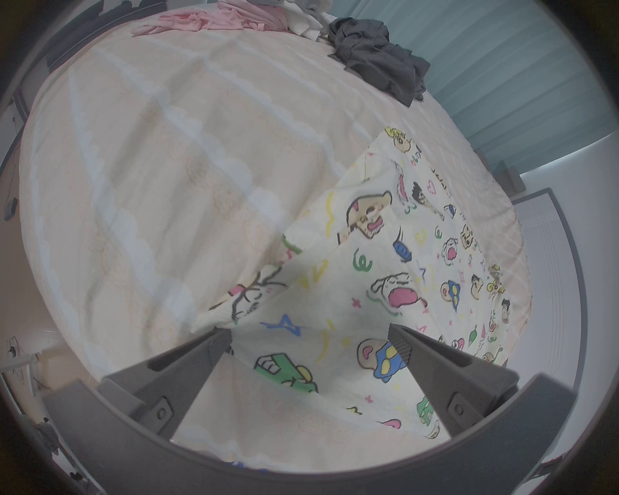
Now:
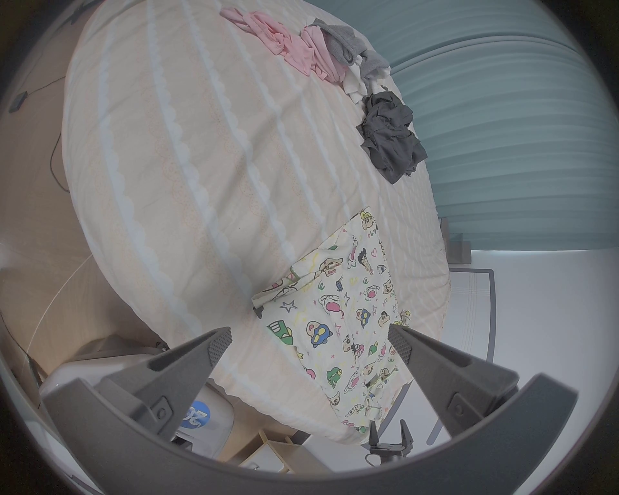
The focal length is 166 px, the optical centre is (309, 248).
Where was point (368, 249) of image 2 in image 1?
[422, 183]
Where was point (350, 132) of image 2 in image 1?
[322, 59]
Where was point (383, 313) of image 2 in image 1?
[473, 278]
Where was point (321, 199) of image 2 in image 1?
[308, 117]
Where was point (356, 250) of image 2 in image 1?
[404, 184]
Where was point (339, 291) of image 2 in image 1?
[407, 262]
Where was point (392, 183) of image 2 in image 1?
[407, 105]
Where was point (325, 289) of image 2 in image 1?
[374, 267]
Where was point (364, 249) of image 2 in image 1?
[415, 184]
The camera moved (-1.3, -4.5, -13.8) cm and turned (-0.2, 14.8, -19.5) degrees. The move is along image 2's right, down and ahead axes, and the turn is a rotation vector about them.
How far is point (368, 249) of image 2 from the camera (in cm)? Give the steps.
Match in image 1: (422, 183)
Lens distortion: too large to triangulate
Depth ≈ 36.7 cm
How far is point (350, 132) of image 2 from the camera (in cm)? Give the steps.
Match in image 1: (322, 59)
Lens distortion: too large to triangulate
Depth ≈ 34.5 cm
